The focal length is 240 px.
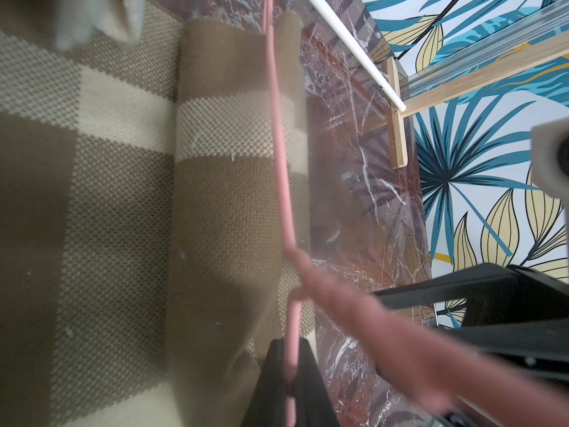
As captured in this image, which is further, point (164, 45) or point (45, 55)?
point (164, 45)

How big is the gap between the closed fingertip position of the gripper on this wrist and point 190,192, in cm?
7.5

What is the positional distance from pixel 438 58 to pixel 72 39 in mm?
755

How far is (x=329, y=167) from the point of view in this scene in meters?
0.282

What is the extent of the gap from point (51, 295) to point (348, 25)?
467mm

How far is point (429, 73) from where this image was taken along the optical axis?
0.626 metres

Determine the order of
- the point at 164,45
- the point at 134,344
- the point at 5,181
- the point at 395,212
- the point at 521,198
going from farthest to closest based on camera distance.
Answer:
the point at 521,198 → the point at 395,212 → the point at 164,45 → the point at 134,344 → the point at 5,181

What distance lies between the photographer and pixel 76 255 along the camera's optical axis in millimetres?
105

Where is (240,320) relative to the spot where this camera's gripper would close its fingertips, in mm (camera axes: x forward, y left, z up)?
(7, 20, 7)

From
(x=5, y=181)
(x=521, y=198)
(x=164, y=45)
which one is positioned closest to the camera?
(x=5, y=181)

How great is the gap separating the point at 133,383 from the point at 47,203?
84 mm

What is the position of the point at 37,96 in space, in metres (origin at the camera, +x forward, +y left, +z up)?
(0.101, 0.104, 0.046)

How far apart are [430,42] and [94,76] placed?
69.5 cm

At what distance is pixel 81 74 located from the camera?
0.372ft

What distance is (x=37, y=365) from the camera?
0.093 metres

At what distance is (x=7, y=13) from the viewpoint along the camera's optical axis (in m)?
0.097

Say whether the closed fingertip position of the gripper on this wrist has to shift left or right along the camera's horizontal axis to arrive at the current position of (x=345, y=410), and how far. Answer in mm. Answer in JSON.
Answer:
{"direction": "right", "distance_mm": 61}

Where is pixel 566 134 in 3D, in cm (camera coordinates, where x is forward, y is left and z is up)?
(9.8, -11.8, 3.1)

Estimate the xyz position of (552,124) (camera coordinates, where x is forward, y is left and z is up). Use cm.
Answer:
(10.2, -11.6, 3.6)

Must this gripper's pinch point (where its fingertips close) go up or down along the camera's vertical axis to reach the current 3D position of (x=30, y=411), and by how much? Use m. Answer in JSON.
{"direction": "down", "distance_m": 0.019}

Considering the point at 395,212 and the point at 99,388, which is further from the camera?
the point at 395,212

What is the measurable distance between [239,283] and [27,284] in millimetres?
81

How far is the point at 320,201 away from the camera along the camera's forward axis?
260mm

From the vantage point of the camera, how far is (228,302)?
0.331ft

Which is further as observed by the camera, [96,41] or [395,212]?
[395,212]

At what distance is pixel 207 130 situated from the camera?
0.113 metres

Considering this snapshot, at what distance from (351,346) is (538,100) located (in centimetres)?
62.9
